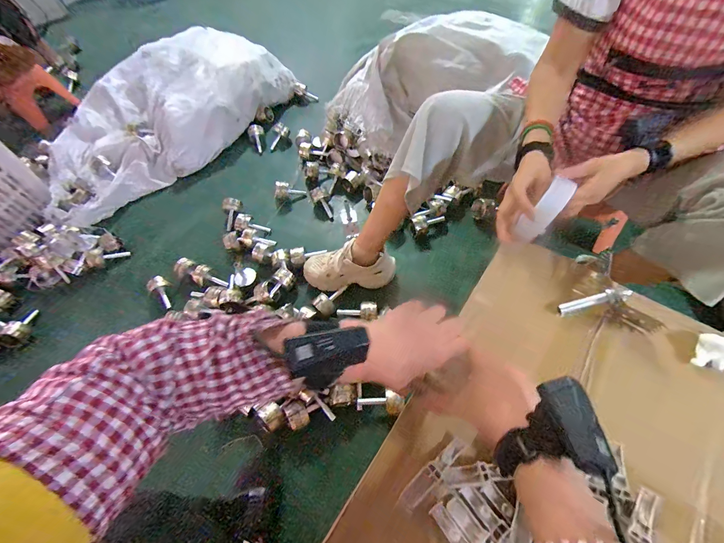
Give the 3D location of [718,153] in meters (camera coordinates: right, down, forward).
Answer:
(0.587, -0.195, 0.512)

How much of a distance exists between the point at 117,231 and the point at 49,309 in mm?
289

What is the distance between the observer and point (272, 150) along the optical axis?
49.42 inches

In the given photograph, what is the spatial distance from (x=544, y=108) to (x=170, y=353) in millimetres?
738

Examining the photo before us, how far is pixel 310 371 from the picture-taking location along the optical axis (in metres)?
0.259

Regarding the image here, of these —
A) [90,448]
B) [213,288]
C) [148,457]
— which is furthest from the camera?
[213,288]

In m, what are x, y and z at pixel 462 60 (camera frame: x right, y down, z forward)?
(0.303, -0.639, 0.939)

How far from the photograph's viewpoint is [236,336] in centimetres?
26.4

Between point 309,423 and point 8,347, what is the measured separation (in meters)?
0.823

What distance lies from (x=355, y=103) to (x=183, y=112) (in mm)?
649

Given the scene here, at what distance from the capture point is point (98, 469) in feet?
0.620

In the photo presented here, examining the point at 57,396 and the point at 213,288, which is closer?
the point at 57,396

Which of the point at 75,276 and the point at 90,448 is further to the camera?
the point at 75,276

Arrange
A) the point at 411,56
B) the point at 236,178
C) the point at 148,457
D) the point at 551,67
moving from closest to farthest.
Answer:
the point at 148,457
the point at 551,67
the point at 411,56
the point at 236,178

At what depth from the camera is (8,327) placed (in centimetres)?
79.6

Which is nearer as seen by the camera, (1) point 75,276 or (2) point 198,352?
(2) point 198,352

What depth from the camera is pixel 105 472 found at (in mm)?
191

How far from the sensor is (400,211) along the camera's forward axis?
75.8cm

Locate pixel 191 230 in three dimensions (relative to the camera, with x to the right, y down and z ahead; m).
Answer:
(-0.622, -0.152, 1.135)

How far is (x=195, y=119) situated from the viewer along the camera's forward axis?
1.196m

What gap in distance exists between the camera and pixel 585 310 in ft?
1.490

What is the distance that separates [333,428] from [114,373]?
0.557 metres

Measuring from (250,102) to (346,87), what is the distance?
0.419 m
